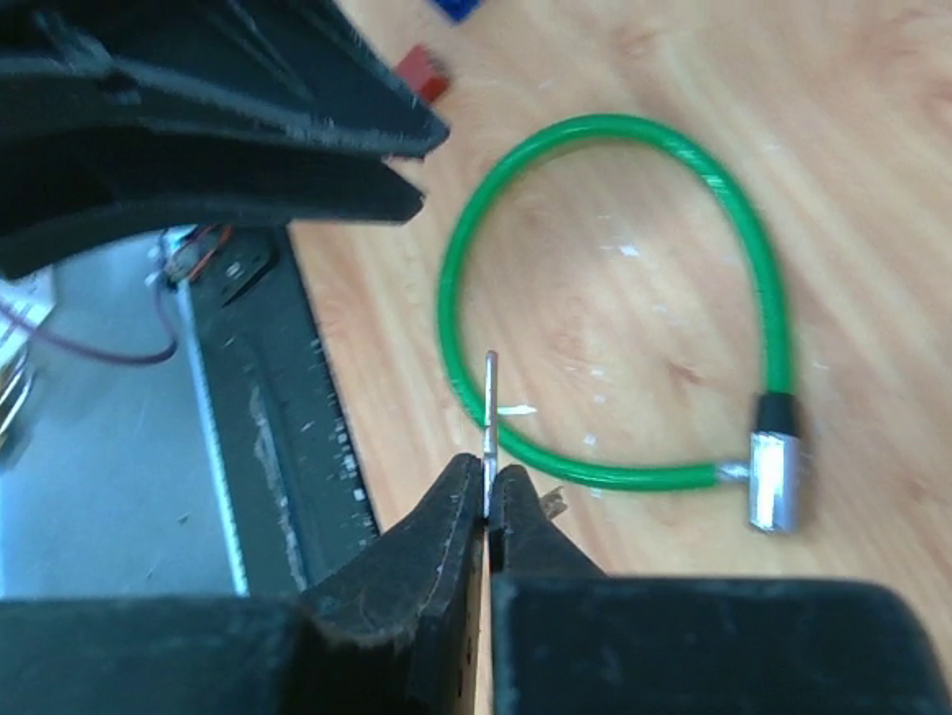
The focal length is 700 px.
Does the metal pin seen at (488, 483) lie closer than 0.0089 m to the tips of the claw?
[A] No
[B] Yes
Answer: A
